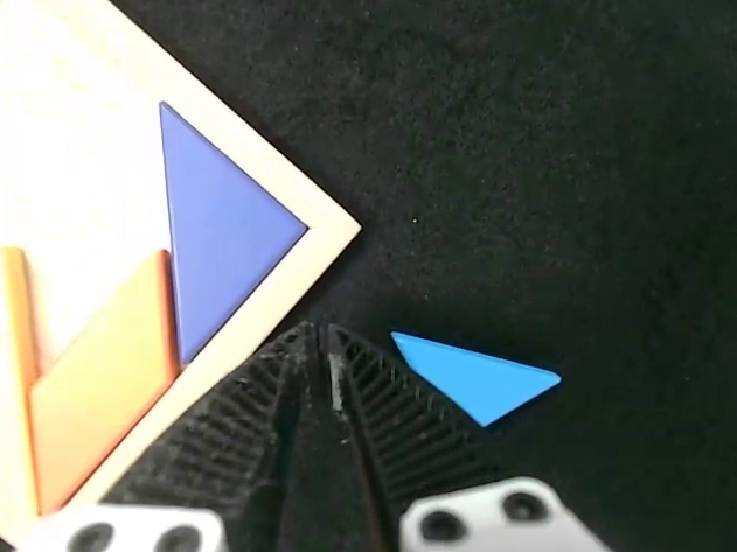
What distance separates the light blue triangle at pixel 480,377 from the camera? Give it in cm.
14.3 centimeters or so.
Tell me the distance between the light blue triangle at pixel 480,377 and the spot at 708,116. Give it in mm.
The distance is about 100 millimeters.
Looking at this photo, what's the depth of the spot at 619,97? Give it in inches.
Estimated at 5.9 inches.
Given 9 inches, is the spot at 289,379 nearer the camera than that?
Yes.
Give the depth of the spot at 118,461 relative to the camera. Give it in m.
Maybe 0.143 meters.
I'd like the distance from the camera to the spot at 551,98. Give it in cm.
I'd estimate 14.9 centimeters.
